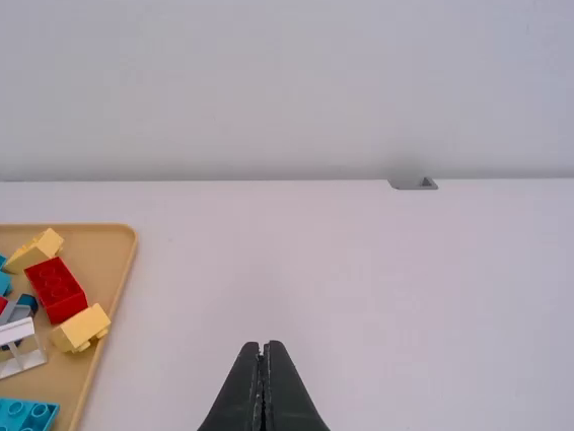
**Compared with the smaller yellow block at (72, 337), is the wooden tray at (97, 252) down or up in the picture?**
up

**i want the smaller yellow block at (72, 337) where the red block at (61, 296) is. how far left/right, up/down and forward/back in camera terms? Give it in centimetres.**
left: 3.1 centimetres; up: 2.1 centimetres; forward: 4.5 centimetres

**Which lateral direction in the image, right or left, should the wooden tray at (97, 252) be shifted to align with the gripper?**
right

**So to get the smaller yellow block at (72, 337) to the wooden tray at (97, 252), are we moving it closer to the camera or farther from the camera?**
farther

